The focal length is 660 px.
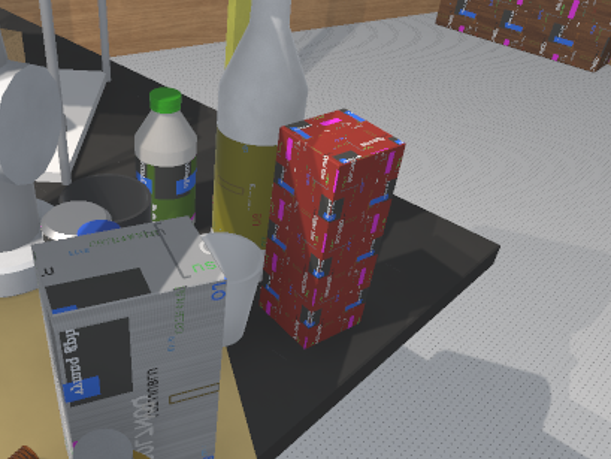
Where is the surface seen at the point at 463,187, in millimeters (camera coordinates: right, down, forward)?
(530, -136, 2382)

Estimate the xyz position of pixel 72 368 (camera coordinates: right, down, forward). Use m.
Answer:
(-0.125, 0.075, 0.341)

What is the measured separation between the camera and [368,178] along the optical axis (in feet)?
1.680

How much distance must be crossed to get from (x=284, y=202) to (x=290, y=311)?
0.337 feet

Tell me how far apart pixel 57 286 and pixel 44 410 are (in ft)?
0.681

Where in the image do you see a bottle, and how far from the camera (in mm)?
(168,157), 635 mm

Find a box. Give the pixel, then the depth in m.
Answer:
(138, 340), 0.352 m

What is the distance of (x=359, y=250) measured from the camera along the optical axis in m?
0.557

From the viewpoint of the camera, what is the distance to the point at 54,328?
0.320 metres

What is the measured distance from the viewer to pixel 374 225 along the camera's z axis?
55.1 cm

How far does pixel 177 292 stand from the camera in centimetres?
34.5

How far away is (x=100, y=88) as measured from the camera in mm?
950

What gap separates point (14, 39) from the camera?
2.861ft

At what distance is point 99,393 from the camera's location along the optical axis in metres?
0.361
